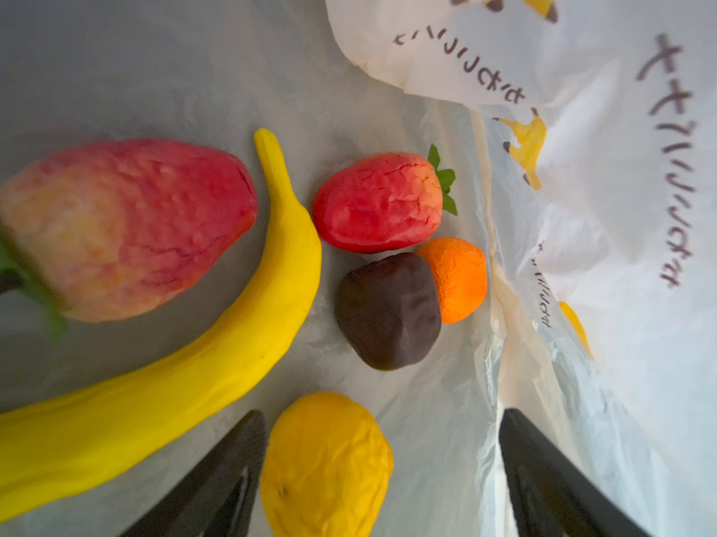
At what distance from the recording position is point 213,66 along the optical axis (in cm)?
13.2

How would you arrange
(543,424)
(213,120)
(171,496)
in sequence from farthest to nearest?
1. (543,424)
2. (213,120)
3. (171,496)

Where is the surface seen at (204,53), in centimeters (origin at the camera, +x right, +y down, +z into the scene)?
(-6.3, -8.4, 12.9)

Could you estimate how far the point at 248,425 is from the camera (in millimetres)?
90

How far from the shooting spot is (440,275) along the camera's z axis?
0.181m

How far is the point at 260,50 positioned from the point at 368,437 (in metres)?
0.174

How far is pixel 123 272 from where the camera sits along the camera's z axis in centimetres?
9.4

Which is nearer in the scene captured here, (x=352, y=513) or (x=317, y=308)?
(x=352, y=513)

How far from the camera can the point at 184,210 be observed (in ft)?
0.332

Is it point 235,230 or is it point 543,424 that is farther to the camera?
point 543,424

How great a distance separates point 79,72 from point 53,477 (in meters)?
0.119

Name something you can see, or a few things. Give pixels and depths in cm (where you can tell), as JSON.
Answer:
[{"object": "banana", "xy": [190, 372]}, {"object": "large strawberry", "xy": [110, 227], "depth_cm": 9.1}, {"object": "small strawberry", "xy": [381, 202], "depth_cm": 14.7}, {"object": "yellow lumpy fruit", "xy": [325, 464], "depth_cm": 12.7}]

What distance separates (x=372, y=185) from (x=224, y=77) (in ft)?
0.252

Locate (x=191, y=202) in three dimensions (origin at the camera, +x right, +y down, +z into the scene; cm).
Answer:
(-5.4, -2.0, 10.2)

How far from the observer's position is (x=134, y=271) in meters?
0.095

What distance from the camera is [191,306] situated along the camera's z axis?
5.31 inches

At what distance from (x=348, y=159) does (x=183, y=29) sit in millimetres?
87

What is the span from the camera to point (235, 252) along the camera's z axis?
0.143 metres
